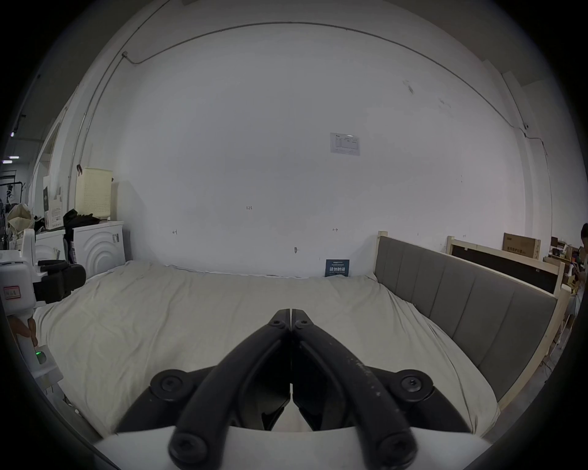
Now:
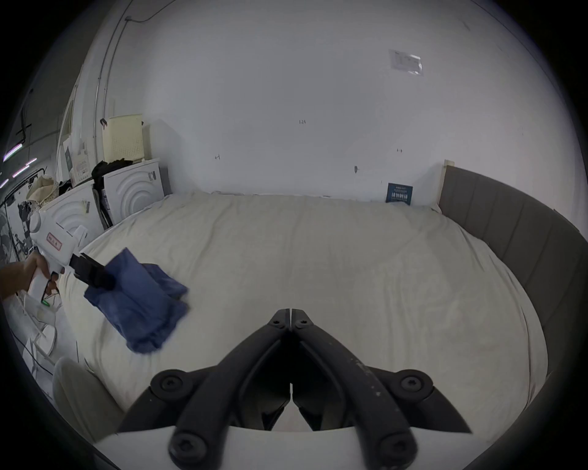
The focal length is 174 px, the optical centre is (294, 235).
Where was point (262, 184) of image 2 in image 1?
[213, 262]
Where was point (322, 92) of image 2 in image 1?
[267, 180]
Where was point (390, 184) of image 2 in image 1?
[327, 260]
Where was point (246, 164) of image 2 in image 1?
[199, 242]
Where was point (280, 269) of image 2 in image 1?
[220, 348]
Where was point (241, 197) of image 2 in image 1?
[193, 275]
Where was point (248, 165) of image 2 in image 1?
[201, 243]
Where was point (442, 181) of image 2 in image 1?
[376, 251]
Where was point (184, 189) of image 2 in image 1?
[144, 257]
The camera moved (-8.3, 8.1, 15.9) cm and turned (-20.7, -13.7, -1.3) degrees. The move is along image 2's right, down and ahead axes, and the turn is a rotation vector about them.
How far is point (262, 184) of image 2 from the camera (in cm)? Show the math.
Same point in image 1: (213, 262)
Lens distortion: too large to triangulate
Estimated depth ≈ 117.0 cm
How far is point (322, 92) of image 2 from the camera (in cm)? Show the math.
Same point in image 1: (267, 180)
Lens distortion: too large to triangulate
Estimated depth ≈ 80.6 cm
